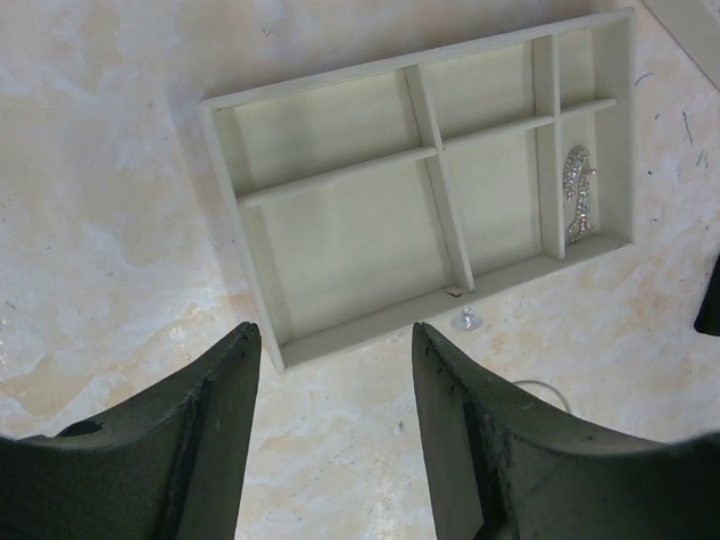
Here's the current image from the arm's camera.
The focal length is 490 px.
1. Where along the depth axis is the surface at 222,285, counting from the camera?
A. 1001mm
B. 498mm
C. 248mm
C. 248mm
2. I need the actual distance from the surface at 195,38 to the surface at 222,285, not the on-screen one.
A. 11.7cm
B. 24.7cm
A. 11.7cm
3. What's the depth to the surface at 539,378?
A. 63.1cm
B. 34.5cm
B. 34.5cm
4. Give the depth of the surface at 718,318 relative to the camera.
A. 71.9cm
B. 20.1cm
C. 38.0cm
C. 38.0cm
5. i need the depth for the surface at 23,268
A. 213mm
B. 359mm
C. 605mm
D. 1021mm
A. 213mm
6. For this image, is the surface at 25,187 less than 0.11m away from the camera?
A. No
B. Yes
A. No
